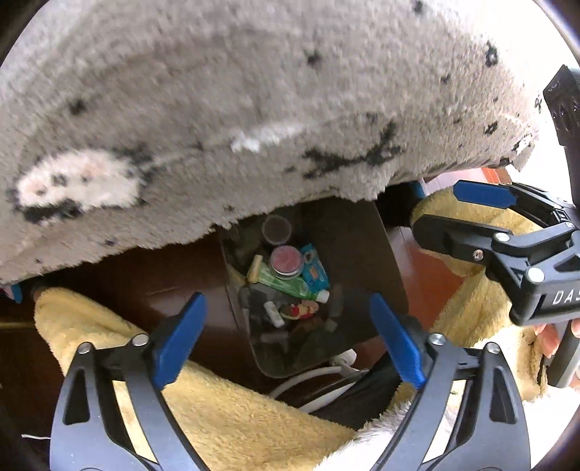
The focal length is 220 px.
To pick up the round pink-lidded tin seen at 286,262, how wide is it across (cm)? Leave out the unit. 7
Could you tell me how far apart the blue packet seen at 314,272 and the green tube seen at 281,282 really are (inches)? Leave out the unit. 3
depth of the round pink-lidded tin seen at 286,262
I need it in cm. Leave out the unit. 43
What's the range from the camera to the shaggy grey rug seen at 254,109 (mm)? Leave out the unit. 90
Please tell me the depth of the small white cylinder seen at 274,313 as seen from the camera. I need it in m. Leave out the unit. 0.40
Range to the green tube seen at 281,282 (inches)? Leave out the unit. 17
